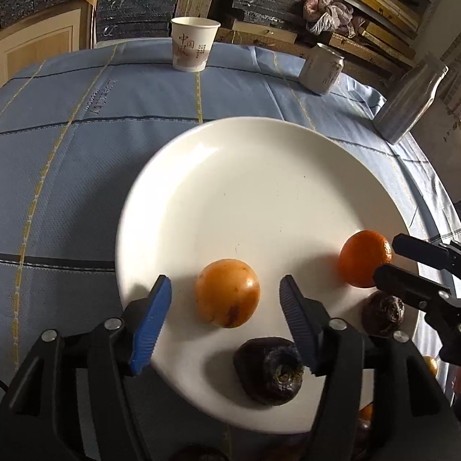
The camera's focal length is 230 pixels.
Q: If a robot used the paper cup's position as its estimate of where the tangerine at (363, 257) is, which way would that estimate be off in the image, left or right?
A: left
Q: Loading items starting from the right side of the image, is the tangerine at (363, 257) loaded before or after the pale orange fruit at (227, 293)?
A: before
